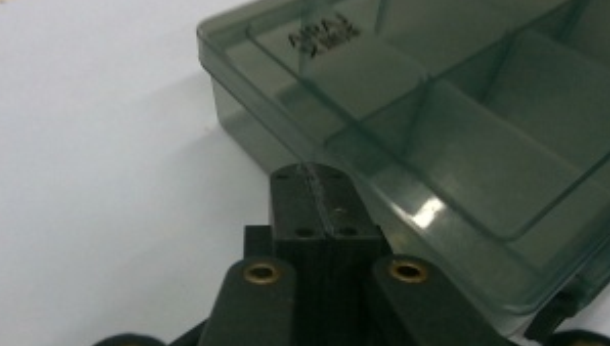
sensor-to-point at 400,203 distance (m): 0.108
nearer of the point at 463,62 and the point at 418,15: point at 463,62
the point at 400,74 depth (m): 0.149
nearer to lens (the point at 275,236 / the point at 164,27): point at 275,236
the point at 422,213 camera distance (m): 0.115
